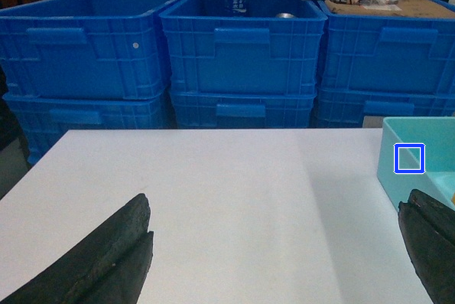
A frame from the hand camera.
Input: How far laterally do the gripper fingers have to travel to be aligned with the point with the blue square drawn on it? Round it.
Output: Around 19 cm to the right.
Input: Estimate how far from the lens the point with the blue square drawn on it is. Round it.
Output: The depth is 38 cm.
